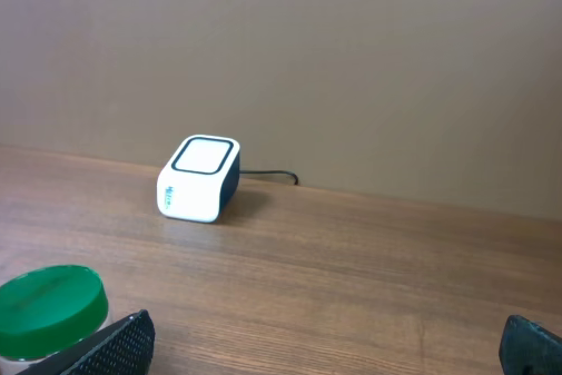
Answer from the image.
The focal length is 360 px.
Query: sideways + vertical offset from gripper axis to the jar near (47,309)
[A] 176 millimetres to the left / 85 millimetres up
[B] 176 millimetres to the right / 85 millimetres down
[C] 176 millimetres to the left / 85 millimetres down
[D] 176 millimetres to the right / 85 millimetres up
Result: [C]
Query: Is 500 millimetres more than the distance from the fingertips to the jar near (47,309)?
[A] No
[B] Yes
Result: [B]
